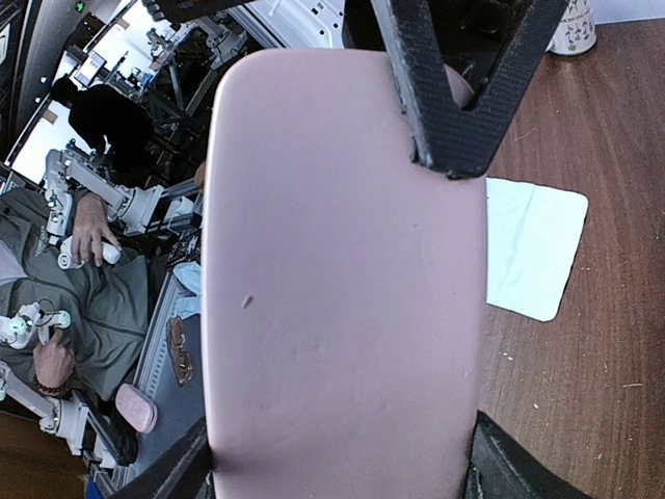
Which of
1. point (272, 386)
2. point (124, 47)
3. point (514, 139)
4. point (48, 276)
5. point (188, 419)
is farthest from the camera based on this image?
point (124, 47)

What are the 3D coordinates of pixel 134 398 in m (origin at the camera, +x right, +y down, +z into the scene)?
(-0.392, 0.293, 0.561)

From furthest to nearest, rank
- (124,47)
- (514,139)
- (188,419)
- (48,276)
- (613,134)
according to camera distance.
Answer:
1. (124,47)
2. (48,276)
3. (188,419)
4. (514,139)
5. (613,134)

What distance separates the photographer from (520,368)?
0.27m

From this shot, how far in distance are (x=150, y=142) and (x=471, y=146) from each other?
10.807 ft

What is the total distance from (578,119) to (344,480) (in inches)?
17.03

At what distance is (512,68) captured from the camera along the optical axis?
7.1 cm

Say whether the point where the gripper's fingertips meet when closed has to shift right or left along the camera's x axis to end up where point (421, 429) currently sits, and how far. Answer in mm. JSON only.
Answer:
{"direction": "right", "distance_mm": 18}

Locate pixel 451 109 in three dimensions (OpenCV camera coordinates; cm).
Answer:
(2.5, -3.1, 7.2)

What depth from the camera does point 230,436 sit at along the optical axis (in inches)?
2.85

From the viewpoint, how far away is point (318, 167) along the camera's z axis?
76mm

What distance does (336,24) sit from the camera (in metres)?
0.35

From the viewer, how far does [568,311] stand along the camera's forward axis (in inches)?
10.51

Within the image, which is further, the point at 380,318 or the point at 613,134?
the point at 613,134

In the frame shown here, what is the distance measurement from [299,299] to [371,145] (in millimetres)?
38

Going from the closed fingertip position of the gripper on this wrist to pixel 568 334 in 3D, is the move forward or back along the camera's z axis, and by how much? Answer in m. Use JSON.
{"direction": "forward", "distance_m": 0.166}

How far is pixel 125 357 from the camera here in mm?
766

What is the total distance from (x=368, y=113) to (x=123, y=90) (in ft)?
12.14

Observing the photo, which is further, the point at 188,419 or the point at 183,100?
the point at 183,100

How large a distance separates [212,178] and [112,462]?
2.747ft

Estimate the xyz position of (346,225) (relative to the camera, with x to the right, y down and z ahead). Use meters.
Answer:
(0.002, -0.005, 0.076)

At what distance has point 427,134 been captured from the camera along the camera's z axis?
73 mm

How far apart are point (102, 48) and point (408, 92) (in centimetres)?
408.0

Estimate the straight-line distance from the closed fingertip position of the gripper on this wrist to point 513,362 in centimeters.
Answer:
24.9

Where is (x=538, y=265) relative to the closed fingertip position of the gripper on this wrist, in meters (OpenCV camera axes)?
(0.191, -0.037, 0.208)

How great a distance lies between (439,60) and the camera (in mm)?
70
